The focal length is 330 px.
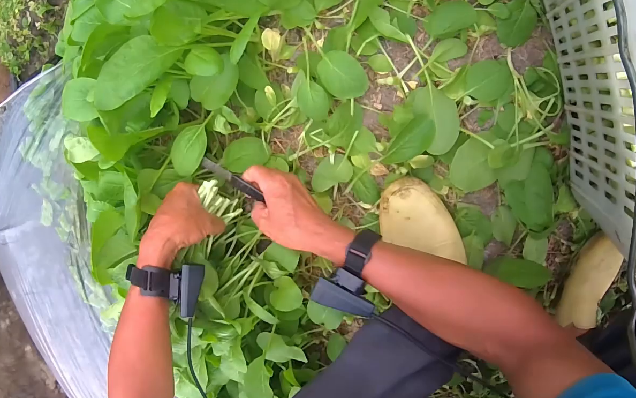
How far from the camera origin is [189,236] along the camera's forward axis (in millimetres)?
387

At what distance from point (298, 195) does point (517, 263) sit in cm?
30.1

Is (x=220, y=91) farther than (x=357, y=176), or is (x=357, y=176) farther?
(x=357, y=176)

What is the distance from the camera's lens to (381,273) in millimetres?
335

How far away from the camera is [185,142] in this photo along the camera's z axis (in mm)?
410

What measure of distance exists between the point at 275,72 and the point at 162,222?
0.886 ft

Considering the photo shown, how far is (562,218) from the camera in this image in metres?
0.352

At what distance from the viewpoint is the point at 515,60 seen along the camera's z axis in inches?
12.49

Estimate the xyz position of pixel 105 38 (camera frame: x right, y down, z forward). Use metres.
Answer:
(-0.286, -0.221, 0.339)

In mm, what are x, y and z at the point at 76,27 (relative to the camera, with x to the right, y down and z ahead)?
(-357, -261, 341)

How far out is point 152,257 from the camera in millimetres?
344

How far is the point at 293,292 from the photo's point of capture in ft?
1.474

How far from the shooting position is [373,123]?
1.384 feet

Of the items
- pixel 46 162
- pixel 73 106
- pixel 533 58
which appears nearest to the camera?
pixel 533 58

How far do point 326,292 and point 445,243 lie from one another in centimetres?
16.6

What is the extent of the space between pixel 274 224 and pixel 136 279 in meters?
0.179

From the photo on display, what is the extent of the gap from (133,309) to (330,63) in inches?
14.66

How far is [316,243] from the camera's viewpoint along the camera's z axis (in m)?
0.360

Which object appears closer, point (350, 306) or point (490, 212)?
point (350, 306)

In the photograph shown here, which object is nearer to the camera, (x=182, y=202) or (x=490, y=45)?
(x=490, y=45)

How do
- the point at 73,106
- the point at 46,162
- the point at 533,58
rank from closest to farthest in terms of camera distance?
the point at 533,58
the point at 73,106
the point at 46,162

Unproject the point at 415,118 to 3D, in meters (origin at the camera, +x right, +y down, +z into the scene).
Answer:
(0.118, -0.096, 0.376)

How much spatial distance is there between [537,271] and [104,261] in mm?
582
